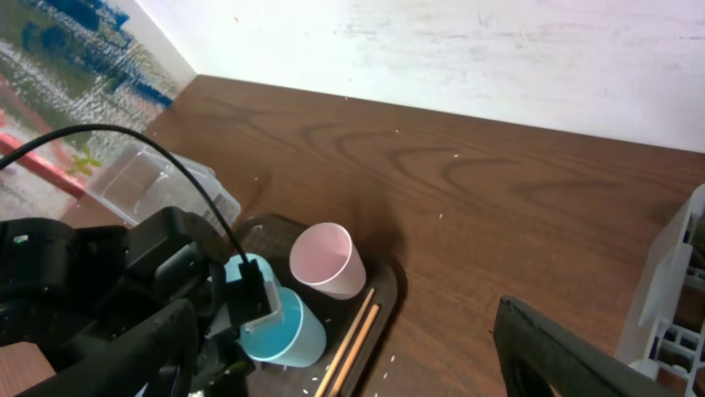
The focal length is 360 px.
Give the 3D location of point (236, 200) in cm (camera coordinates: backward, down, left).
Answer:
(-61.4, 0.6, 19.3)

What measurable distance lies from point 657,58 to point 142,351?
46.6 centimetres

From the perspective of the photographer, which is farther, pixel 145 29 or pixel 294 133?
pixel 145 29

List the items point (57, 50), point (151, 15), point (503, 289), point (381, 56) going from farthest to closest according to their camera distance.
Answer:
point (151, 15)
point (57, 50)
point (381, 56)
point (503, 289)

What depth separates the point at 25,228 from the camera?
0.252 metres

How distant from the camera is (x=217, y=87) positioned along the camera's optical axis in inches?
36.29

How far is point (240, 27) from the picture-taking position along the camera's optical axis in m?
0.702

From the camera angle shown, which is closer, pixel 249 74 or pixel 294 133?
pixel 294 133

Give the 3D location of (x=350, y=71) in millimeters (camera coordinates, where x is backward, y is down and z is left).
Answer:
(-621, -218, -3)

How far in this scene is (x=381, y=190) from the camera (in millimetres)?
534

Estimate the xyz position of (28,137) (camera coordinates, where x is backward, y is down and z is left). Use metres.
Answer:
(-0.808, -0.136, 0.733)

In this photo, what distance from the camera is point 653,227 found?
371mm

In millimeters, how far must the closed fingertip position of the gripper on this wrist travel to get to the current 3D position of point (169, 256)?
237

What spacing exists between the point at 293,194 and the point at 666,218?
0.483 meters

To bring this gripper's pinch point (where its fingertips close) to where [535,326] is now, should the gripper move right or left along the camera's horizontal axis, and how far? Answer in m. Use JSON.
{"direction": "right", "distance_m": 0.040}

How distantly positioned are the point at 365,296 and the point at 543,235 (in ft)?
0.725

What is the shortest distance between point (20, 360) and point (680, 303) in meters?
0.934

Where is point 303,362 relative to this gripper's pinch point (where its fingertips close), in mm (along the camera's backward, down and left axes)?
(-307, 152, 51)

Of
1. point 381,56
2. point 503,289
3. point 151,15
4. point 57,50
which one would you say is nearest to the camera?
point 503,289

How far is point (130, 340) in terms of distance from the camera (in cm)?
7.0

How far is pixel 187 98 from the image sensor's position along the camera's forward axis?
0.949 meters

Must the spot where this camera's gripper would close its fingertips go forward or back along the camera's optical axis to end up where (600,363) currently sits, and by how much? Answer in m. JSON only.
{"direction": "back", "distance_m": 0.031}

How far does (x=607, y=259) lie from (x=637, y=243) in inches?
1.37

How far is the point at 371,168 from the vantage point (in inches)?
22.28

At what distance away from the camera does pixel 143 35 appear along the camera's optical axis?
0.899 m

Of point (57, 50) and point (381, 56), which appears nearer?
point (381, 56)

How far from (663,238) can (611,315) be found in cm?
8.6
